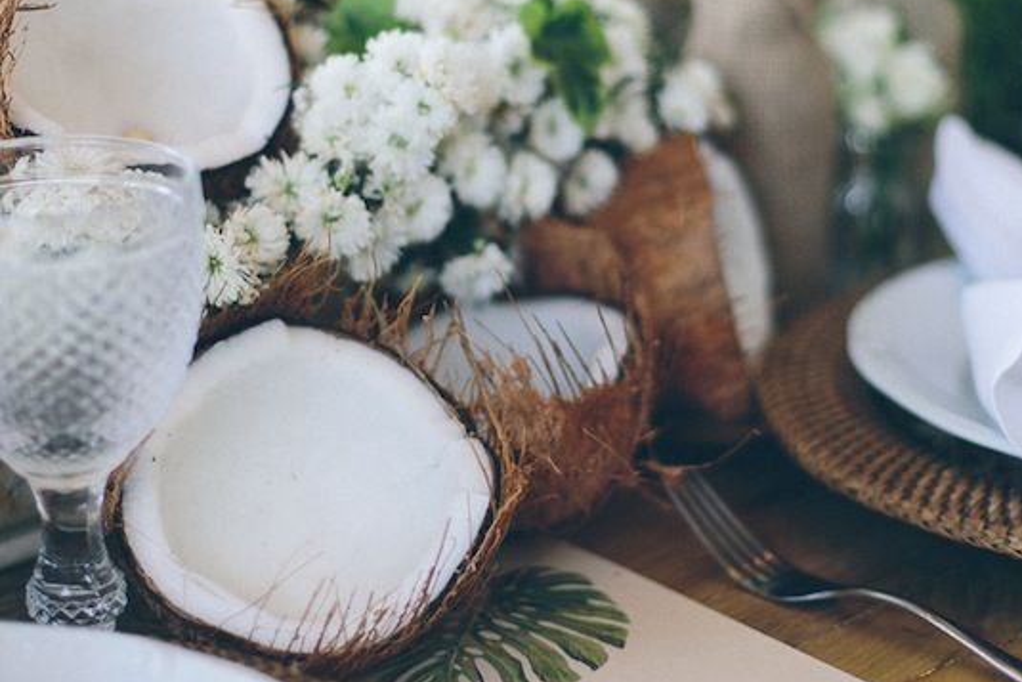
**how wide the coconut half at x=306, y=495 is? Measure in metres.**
0.115 m

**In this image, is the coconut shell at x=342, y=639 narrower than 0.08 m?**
no

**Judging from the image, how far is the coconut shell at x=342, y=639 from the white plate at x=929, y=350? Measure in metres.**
0.275 m

